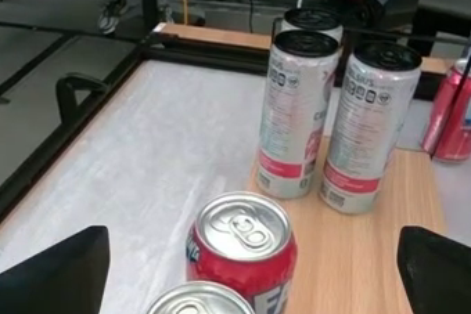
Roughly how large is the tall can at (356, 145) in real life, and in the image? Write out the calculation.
True size ≈ 15.8 cm
Edges: (335, 208), (392, 44)
Size in pixels = sqrt((392 - 335)^2 + (208 - 44)^2) = 174 px
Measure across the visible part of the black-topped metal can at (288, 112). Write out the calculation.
True size ≈ 5.5 cm
Edges: (264, 107), (325, 121)
Size in pixels = sqrt((325 - 264)^2 + (121 - 107)^2) = 63 px
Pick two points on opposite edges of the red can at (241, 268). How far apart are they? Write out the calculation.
True size ≈ 5.9 cm
Edges: (188, 256), (290, 280)
Size in pixels = sqrt((290 - 188)^2 + (280 - 256)^2) = 105 px
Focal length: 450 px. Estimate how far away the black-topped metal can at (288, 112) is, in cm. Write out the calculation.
Depth = focal length * true size / size in pixels = 450 * 5.5 / 63 = 39.3 cm
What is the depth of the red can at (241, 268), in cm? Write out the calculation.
Depth = focal length * true size / size in pixels = 450 * 5.9 / 105 = 25.3 cm
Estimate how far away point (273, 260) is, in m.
0.240
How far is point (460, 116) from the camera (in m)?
0.534
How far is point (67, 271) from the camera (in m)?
0.082
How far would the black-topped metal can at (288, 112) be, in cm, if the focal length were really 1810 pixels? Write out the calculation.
Depth = focal length * true size / size in pixels = 1810 * 5.5 / 63 = 158.0 cm
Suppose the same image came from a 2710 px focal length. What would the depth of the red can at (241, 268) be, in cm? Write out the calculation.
Depth = focal length * true size / size in pixels = 2710 * 5.9 / 105 = 152.3 cm
